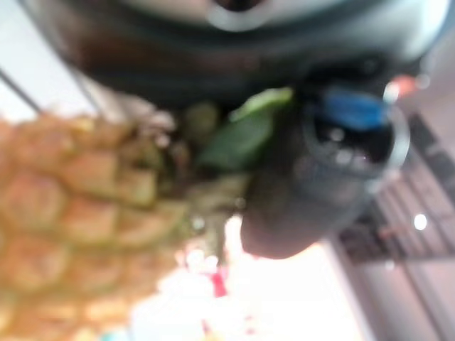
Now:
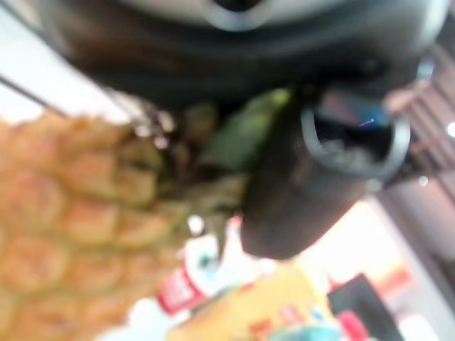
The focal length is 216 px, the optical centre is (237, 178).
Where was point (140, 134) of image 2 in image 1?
moved
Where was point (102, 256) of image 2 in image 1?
moved
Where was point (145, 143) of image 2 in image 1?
moved
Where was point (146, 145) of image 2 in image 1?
moved
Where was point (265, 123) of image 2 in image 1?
moved
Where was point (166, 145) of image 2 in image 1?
moved
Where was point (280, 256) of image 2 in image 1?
on the gripper
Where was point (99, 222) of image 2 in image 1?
moved
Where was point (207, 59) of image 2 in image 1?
on the gripper
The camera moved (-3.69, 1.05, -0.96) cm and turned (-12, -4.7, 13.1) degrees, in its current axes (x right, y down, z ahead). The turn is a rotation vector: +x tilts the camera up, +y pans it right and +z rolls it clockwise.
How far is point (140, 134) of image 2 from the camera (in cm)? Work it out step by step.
In image 1: it moved, so can't triangulate
Depth ≈ 7.3 cm
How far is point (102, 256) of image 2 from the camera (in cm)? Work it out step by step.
In image 1: it moved, so can't triangulate
Depth ≈ 6.2 cm
